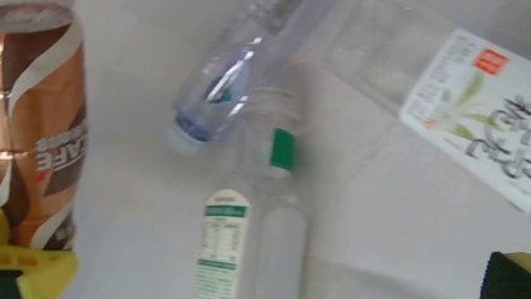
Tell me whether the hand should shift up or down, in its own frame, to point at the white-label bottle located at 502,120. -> Down
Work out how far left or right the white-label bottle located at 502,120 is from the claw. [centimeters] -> Right 12.4 centimeters
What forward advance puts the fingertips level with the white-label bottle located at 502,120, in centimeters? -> 13.4 centimeters
